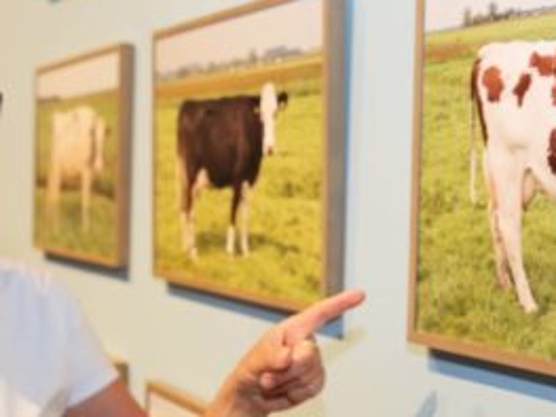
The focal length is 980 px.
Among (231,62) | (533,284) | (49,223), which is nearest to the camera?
(533,284)

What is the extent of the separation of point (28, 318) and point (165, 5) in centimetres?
58

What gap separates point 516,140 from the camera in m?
0.90

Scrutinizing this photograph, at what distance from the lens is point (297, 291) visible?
3.90 feet

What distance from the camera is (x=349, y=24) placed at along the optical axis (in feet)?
3.69

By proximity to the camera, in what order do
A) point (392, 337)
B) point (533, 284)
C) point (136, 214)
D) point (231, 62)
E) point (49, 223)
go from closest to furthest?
point (533, 284), point (392, 337), point (231, 62), point (136, 214), point (49, 223)

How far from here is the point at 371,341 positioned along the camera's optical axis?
1.11 metres

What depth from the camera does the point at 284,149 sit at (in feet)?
3.97

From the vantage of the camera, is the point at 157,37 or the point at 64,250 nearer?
the point at 157,37

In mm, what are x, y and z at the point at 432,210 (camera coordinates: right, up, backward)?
(156, -2, -983)

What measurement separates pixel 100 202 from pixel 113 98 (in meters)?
0.18

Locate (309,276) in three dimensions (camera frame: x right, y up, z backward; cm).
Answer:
(4, -8, -116)

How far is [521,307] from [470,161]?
152 mm

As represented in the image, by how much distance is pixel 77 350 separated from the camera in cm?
118

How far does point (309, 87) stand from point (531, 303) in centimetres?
41

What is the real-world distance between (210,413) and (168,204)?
1.44 feet

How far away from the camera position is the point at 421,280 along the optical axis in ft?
3.26

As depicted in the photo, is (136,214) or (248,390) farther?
(136,214)

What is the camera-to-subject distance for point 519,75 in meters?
0.89

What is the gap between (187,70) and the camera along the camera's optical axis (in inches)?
56.4

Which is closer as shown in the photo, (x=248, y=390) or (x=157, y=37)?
(x=248, y=390)

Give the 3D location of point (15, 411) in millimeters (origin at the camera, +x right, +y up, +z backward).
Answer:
(-285, -222, -1099)

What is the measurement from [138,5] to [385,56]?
66 centimetres
